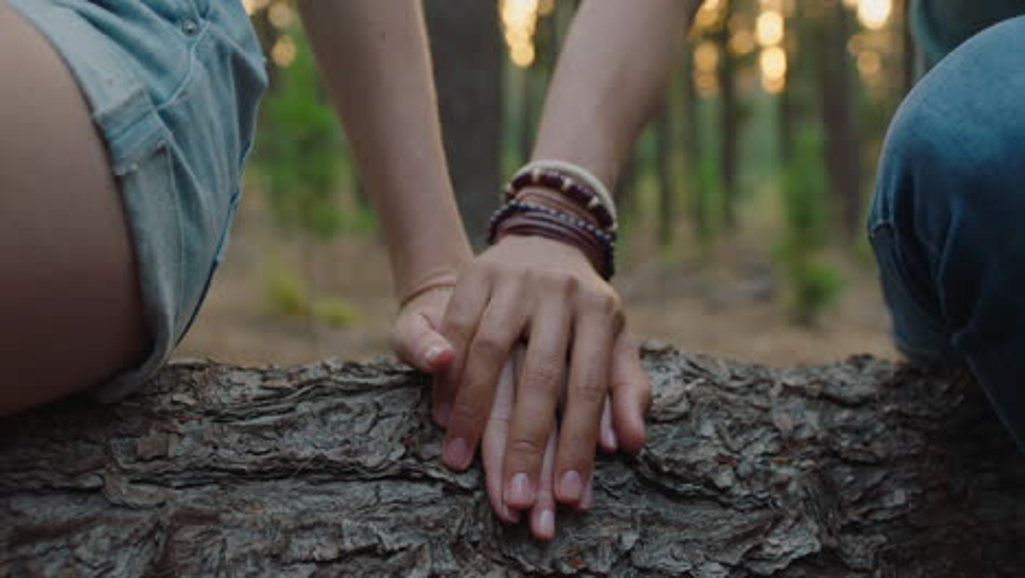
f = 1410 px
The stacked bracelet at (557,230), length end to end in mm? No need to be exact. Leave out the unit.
65

